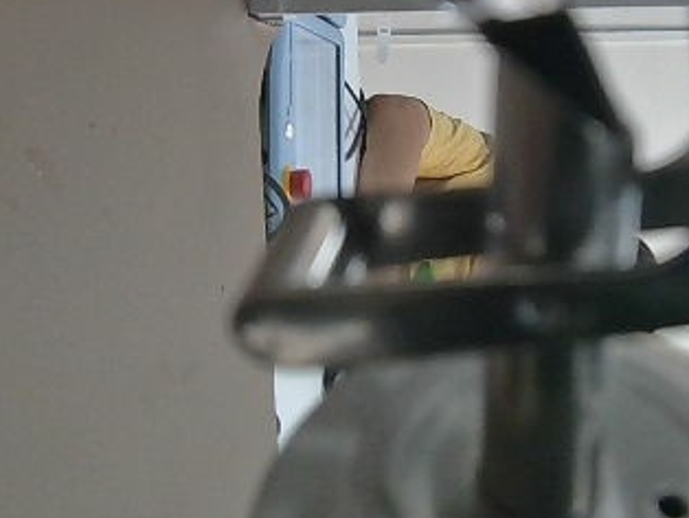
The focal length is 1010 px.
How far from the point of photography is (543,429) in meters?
0.154

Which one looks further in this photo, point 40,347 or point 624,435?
point 40,347

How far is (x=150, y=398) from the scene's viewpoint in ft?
1.704

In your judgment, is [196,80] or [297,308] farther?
[196,80]

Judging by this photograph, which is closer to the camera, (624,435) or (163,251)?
(624,435)

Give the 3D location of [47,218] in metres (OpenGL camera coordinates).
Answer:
(-0.120, 0.017, -0.420)

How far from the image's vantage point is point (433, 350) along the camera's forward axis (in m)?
0.146

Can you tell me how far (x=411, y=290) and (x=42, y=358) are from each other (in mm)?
305

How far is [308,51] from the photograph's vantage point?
39.40 inches

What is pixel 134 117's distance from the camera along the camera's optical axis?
491 millimetres

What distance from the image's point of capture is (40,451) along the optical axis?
423mm

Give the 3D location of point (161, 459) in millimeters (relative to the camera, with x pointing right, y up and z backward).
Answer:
(-92, -101, -533)

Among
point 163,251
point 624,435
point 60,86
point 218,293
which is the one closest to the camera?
point 624,435

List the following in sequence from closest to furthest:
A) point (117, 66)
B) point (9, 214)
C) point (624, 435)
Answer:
point (624, 435) → point (9, 214) → point (117, 66)

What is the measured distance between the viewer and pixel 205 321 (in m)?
0.585

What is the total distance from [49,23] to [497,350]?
12.73 inches

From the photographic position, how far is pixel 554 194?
0.464ft

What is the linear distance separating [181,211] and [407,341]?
412 mm

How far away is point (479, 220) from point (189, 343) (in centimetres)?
40.8

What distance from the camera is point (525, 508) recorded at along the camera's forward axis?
0.527ft

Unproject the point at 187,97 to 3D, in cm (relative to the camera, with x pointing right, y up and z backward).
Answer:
(-8.4, 8.7, -54.9)

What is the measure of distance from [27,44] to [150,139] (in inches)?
4.47

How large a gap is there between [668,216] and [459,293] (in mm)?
34
